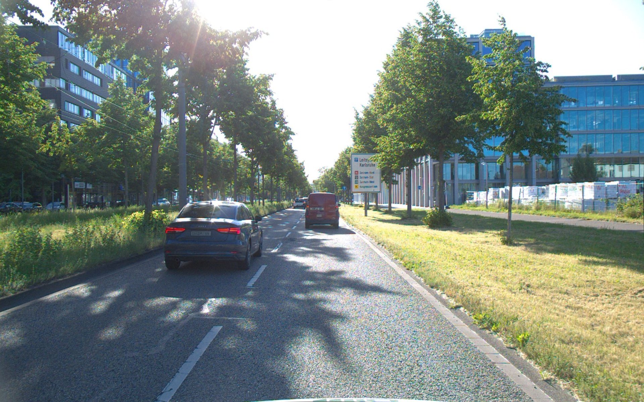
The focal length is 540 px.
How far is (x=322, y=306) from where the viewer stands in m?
7.60

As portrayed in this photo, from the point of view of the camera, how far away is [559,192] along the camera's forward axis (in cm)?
4118

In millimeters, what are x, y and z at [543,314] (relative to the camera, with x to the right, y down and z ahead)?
(2609, 1335, 6523)

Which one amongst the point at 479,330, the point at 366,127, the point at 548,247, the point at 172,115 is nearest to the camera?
the point at 479,330

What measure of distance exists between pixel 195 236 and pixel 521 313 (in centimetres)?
601

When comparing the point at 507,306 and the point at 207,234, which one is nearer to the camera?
the point at 507,306

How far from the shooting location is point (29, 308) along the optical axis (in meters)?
7.31

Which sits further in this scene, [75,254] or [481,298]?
[75,254]

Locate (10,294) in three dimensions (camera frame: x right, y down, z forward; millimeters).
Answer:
(-4401, 1284, 7530)

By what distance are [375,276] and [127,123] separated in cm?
4138

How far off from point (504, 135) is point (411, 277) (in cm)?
963

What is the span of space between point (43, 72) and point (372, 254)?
900 inches

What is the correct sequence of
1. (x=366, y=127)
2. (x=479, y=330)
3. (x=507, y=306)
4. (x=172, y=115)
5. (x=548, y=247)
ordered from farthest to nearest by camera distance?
(x=366, y=127) → (x=172, y=115) → (x=548, y=247) → (x=507, y=306) → (x=479, y=330)

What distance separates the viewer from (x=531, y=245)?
16.7 metres

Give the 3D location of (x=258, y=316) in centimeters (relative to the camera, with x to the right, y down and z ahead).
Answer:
(-88, 145, 691)

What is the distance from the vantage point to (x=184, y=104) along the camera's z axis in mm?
22574

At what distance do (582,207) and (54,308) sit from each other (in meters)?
34.9

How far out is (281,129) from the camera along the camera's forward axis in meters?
46.9

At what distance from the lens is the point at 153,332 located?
5.95 m

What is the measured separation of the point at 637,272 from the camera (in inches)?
429

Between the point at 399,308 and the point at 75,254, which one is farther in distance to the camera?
the point at 75,254

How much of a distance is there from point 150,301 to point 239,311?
1479 mm

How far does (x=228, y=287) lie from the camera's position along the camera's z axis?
9.18m
